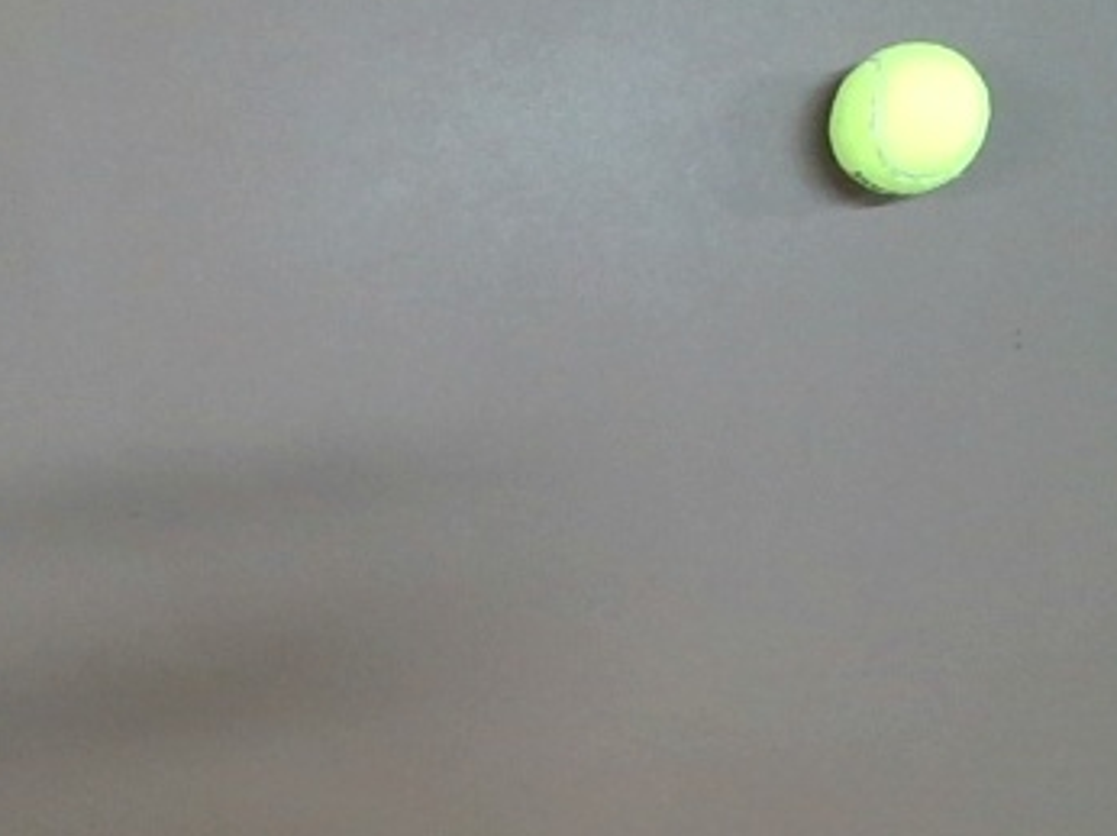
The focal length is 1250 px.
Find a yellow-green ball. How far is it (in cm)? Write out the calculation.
Location: (912, 104)
Endpoints: (831, 119), (986, 119)
Apparent size = 986 - 831 = 155 px
True size ≈ 6.4 cm
Depth = focal length * true size / apparent size = 1250 * 6.4 / 155 = 51.6 cm
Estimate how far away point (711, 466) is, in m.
0.625
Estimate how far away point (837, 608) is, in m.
0.639
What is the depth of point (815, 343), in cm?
61.2
